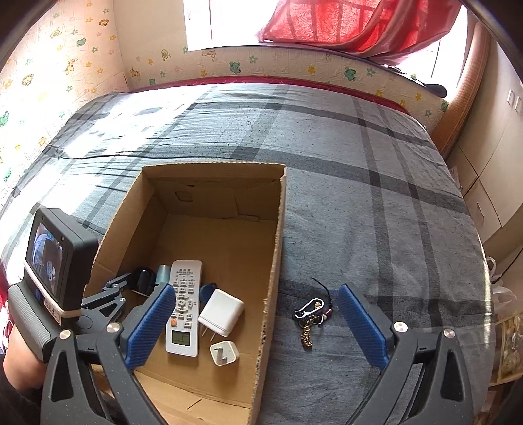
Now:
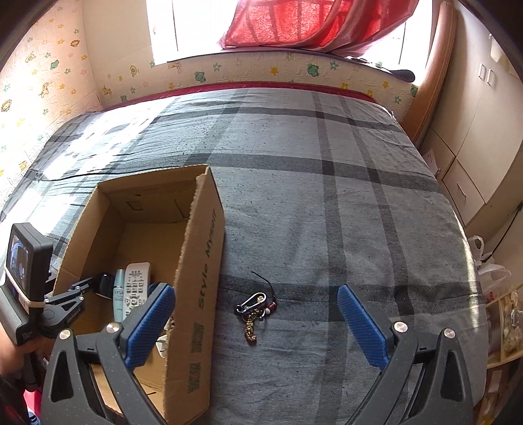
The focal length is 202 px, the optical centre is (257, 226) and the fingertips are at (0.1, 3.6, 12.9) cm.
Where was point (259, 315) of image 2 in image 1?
[317, 322]
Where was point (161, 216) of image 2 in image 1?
[214, 210]
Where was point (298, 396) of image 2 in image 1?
[345, 398]
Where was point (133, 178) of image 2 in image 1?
[190, 168]
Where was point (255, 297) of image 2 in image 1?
[313, 303]
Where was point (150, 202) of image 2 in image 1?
[203, 194]
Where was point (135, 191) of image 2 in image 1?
[189, 181]
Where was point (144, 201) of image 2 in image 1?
[196, 193]
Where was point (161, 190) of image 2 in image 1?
[223, 184]
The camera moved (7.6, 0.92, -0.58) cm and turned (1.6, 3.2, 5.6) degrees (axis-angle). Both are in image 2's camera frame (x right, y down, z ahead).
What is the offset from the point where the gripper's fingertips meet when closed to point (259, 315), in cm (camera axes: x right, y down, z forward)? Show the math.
In image 1: (317, 322)
Lens distortion: too large to triangulate
Estimated depth ~ 24.9 cm
Right of the camera ~ 0.2 cm
Down from the camera ~ 11.8 cm
From the fingertips = (right, down, depth) - fingertips = (0.2, 11.8, 24.9) - (0.1, 3.6, 12.9) = (0.1, 8.2, 12.0) cm
Would the fingertips close on that exact spot? no
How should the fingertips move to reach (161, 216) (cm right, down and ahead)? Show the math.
In image 1: (214, 210)
Lens distortion: too large to triangulate
Estimated depth ~ 32.4 cm
Right of the camera ~ -16.8 cm
Down from the camera ~ -1.8 cm
From the fingertips = (right, down, depth) - fingertips = (-16.8, -1.8, 32.4) - (0.1, 3.6, 12.9) = (-16.9, -5.4, 19.5) cm
Would the fingertips close on that exact spot? no
